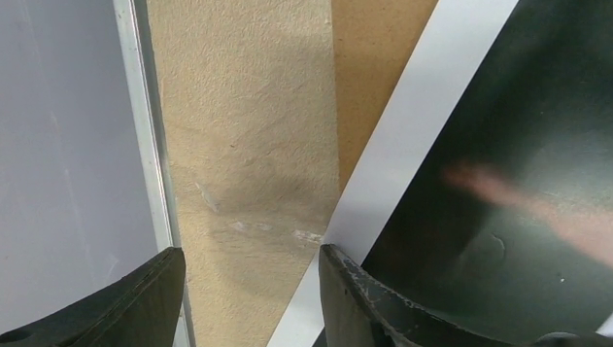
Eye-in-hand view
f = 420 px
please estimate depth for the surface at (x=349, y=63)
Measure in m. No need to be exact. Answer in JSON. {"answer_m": 0.12}
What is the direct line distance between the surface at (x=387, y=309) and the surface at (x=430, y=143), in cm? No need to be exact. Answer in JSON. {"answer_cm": 5}
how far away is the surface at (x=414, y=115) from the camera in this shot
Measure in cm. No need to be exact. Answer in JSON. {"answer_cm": 12}
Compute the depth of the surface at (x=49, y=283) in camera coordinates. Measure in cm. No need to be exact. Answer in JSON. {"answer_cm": 17}
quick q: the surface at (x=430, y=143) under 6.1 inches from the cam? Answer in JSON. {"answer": true}
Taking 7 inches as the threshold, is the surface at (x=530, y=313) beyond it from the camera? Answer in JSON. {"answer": false}
